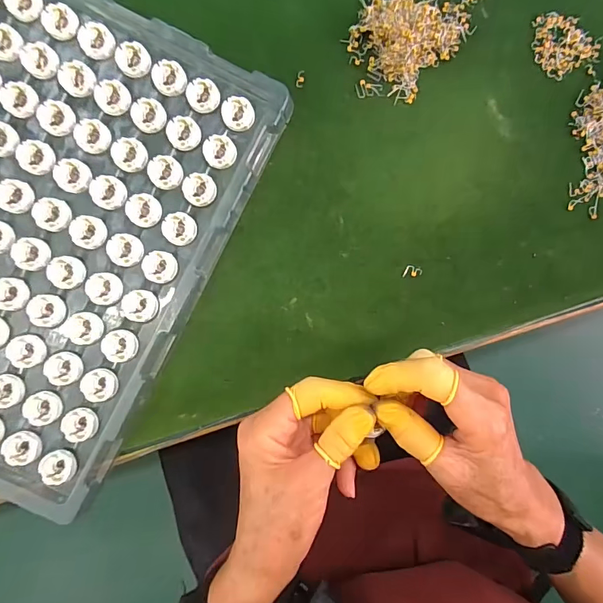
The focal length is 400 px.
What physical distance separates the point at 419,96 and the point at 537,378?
155.6 centimetres

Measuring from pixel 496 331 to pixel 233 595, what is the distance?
251mm

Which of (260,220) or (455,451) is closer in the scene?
(455,451)

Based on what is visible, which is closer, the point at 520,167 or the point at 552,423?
the point at 520,167

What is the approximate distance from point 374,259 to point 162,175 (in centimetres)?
16.7

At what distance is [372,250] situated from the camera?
0.307 m

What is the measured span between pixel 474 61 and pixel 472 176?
3.59 inches

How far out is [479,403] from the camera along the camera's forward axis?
0.210m

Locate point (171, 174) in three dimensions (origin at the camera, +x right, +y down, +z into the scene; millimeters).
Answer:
(-92, -92, 309)

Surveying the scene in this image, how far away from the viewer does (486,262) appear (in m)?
0.302

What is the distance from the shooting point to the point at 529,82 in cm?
30.2

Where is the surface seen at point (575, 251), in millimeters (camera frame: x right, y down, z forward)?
(218, -40, 296)

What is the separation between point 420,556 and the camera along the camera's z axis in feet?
1.071

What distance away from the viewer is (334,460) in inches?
9.04

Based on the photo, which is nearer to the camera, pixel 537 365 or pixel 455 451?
pixel 455 451

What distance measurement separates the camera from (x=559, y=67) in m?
0.300

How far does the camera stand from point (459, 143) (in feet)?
1.001

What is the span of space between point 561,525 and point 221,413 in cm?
24.8

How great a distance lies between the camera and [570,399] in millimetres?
1407

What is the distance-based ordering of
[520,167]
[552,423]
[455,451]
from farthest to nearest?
1. [552,423]
2. [520,167]
3. [455,451]

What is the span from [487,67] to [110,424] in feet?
1.280

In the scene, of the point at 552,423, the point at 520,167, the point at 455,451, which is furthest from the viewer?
the point at 552,423

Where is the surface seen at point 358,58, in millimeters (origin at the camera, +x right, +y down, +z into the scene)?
(46, -186, 310)
